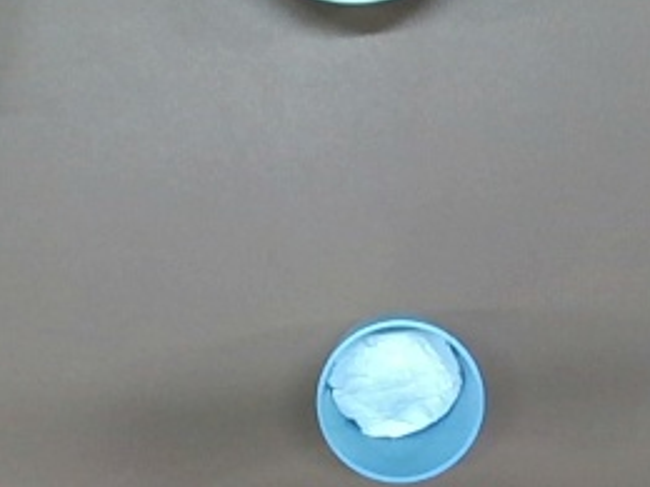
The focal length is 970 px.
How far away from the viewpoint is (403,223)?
21.60 inches

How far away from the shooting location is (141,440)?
55.7cm

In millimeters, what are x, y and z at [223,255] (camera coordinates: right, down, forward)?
(-57, 8, 550)

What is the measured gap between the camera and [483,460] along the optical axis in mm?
559

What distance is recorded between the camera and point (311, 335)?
0.553m

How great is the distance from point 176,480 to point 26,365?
0.360ft

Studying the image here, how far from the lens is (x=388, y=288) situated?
55.2 centimetres

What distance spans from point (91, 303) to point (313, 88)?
173mm

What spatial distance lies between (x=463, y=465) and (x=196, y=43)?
0.282m

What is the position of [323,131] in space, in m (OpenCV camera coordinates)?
(-0.001, -0.060, 0.545)

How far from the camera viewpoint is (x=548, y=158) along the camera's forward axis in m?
0.546

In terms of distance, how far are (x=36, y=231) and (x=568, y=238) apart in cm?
29.9

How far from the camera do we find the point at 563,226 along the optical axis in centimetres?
54.9

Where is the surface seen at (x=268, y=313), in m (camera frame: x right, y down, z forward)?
(-0.032, 0.041, 0.552)

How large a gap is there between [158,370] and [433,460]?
165 millimetres

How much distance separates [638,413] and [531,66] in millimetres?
206

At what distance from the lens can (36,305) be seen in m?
0.551

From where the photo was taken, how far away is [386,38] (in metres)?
0.541
